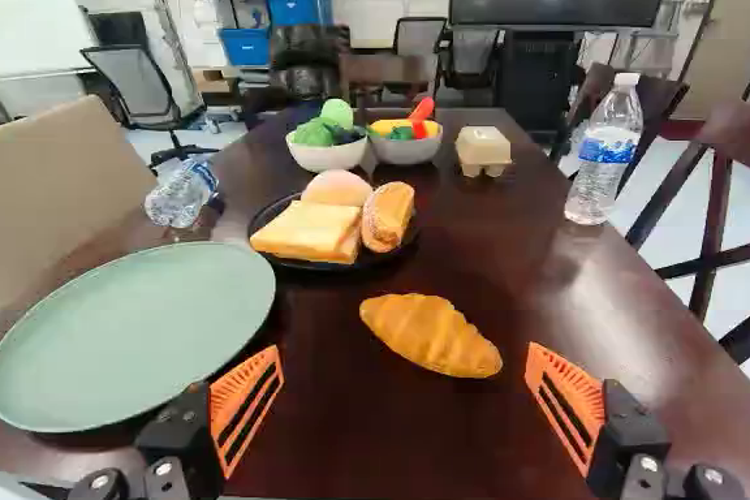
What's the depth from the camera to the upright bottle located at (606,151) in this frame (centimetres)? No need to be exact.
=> 41 centimetres
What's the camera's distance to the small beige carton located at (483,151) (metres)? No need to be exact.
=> 0.59 metres
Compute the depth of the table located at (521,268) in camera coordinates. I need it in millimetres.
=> 395 millimetres
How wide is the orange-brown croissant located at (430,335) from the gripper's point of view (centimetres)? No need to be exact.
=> 6 centimetres
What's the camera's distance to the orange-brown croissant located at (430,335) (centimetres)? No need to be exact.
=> 26 centimetres
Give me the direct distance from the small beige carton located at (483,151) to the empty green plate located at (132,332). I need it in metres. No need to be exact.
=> 0.59 metres
